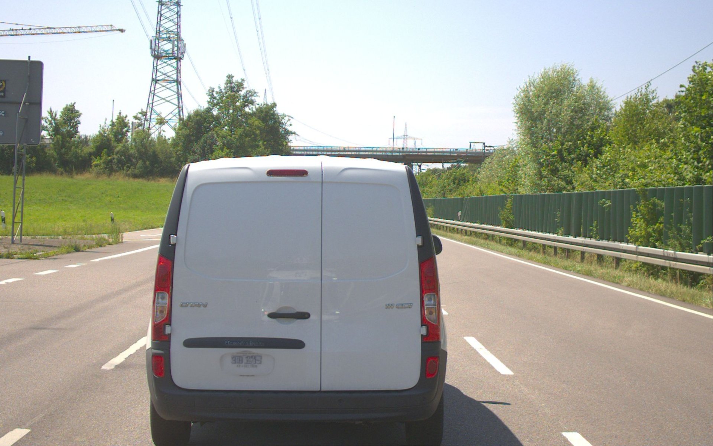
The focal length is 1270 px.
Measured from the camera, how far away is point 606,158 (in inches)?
1839

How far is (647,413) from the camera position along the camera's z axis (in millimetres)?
9211

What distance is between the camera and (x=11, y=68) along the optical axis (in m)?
38.1

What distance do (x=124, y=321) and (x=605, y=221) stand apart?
18603 millimetres

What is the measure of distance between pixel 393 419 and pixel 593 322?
10.1 m

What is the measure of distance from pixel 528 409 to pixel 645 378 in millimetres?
2386

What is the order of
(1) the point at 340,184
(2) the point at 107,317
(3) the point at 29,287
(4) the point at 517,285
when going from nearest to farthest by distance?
(1) the point at 340,184
(2) the point at 107,317
(3) the point at 29,287
(4) the point at 517,285

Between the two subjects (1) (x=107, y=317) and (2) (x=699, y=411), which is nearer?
(2) (x=699, y=411)

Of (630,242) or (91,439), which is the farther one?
(630,242)

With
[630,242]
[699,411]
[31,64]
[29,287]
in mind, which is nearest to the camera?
[699,411]

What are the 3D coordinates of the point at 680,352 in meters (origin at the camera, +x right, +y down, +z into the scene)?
(3.43, 1.39, 13.37)

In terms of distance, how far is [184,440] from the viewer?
7.41m

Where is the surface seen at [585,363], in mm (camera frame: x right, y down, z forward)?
(2246, 1395, 12338)

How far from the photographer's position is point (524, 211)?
45474 mm

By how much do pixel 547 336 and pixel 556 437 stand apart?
6.77 m

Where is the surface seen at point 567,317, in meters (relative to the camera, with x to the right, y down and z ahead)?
(2.91, 1.33, 17.32)

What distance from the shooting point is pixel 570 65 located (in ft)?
176

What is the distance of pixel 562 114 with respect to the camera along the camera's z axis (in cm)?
5204

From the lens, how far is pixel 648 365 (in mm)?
12175

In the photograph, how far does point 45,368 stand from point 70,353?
1243 millimetres

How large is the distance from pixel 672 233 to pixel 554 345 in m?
12.3

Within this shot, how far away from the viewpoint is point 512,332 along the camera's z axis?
15.1 metres

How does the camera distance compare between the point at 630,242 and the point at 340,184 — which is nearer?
the point at 340,184
